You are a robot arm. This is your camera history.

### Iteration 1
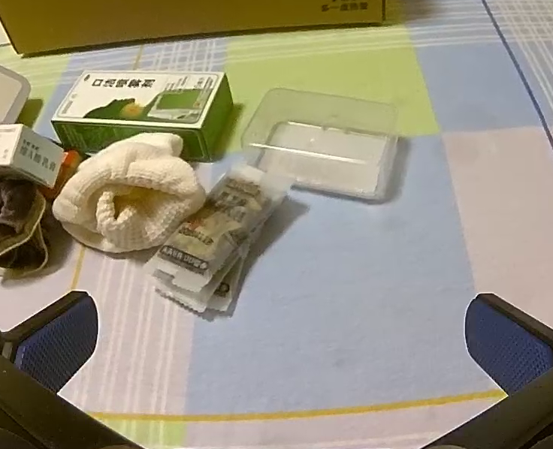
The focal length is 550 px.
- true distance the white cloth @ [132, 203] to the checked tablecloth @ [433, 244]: 6.6 inches.
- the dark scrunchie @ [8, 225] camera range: 11.8 inches.

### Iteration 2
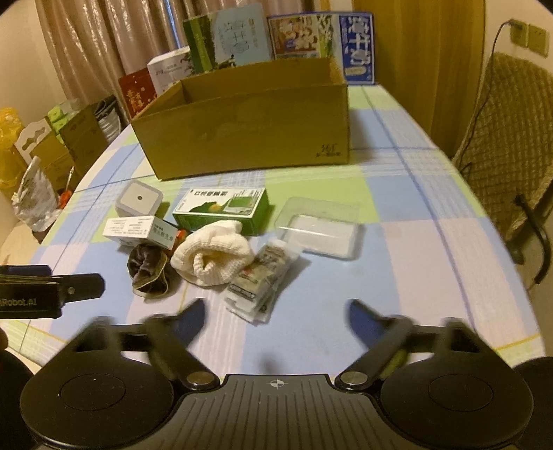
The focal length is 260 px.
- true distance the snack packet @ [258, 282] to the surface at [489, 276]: 10.1 inches.
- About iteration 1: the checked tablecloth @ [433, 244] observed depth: 11.9 inches.
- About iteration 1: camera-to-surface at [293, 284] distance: 11.8 inches.
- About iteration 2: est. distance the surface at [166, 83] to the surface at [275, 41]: 12.6 inches.
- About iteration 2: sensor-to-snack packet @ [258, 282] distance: 9.3 inches.
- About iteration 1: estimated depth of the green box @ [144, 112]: 13.9 inches.
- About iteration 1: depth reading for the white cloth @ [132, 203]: 11.9 inches.
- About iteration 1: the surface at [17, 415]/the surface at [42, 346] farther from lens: The surface at [42, 346].
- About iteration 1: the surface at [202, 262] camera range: 11.2 inches.
